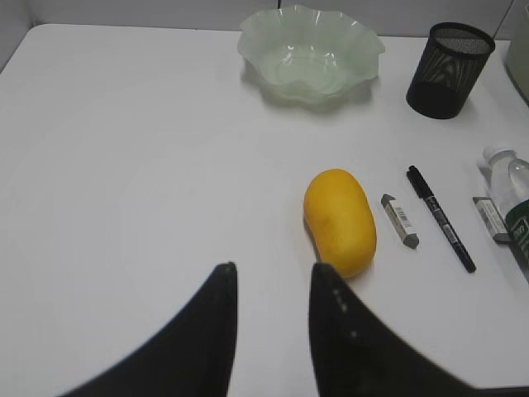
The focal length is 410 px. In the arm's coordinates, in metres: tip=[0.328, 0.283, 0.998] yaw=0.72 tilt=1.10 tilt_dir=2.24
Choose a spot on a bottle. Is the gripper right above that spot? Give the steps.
Bottle: at (509, 178)
Going straight down, the gripper lands: below the image
Gap right in the image ≈ 0.280 m
Gap up in the image ≈ 0.249 m
Image right, in the arm's axes = (cos(yaw), sin(yaw)) = (cos(0.72), sin(0.72)) = (0.752, 0.659)
Image up, in the arm's axes = (-sin(yaw), cos(yaw)) = (-0.659, 0.752)
Move = gap right × image right + gap up × image up = 0.280 × (0.752, 0.659) + 0.249 × (-0.659, 0.752) = (0.046, 0.372) m
Goal = tip + move = (0.328, 0.283) + (0.046, 0.372) = (0.374, 0.655) m
Length of the move = √(0.046² + 0.372²) = 0.375 m
Lined up (within 0.02 m)? 0.375 ≥ 0.02, so no
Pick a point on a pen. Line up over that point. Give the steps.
Pen: at (425, 193)
Going straight down, the gripper lands: below the image
Gap right in the image ≈ 0.199 m
Gap up in the image ≈ 0.248 m
Image right, in the arm's axes = (cos(yaw), sin(yaw)) = (cos(0.72), sin(0.72)) = (0.752, 0.659)
Image up, in the arm's axes = (-sin(yaw), cos(yaw)) = (-0.659, 0.752)
Move = gap right × image right + gap up × image up = 0.199 × (0.752, 0.659) + 0.248 × (-0.659, 0.752) = (-0.014, 0.318) m
Goal = tip + move = (0.328, 0.283) + (-0.014, 0.318) = (0.314, 0.601) m
Length of the move = √((-0.014)² + 0.318²) = 0.318 m
Lined up before moving (within 0.02 m)? 0.318 ≥ 0.02, so no
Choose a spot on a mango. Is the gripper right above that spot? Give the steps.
Mango: at (336, 211)
Going straight down, the gripper lands: below the image
Gap right in the image ≈ 0.080 m
Gap up in the image ≈ 0.181 m
Image right, in the arm's axes = (cos(yaw), sin(yaw)) = (cos(0.72), sin(0.72)) = (0.752, 0.659)
Image up, in the arm's axes = (-sin(yaw), cos(yaw)) = (-0.659, 0.752)
Move = gap right × image right + gap up × image up = 0.080 × (0.752, 0.659) + 0.181 × (-0.659, 0.752) = (-0.059, 0.189) m
Goal = tip + move = (0.328, 0.283) + (-0.059, 0.189) = (0.269, 0.472) m
Length of the move = √((-0.059)² + 0.189²) = 0.198 m
Lined up (within 0.02 m)? 0.198 ≥ 0.02, so no
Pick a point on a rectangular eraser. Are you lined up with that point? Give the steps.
Rectangular eraser: at (407, 231)
Going straight down, the gripper lands: below the image
Gap right in the image ≈ 0.162 m
Gap up in the image ≈ 0.188 m
Image right, in the arm's axes = (cos(yaw), sin(yaw)) = (cos(0.72), sin(0.72)) = (0.752, 0.659)
Image up, in the arm's axes = (-sin(yaw), cos(yaw)) = (-0.659, 0.752)
Move = gap right × image right + gap up × image up = 0.162 × (0.752, 0.659) + 0.188 × (-0.659, 0.752) = (-0.002, 0.248) m
Goal = tip + move = (0.328, 0.283) + (-0.002, 0.248) = (0.326, 0.531) m
Length of the move = √((-0.002)² + 0.248²) = 0.248 m
Lined up (within 0.02 m)? 0.248 ≥ 0.02, so no
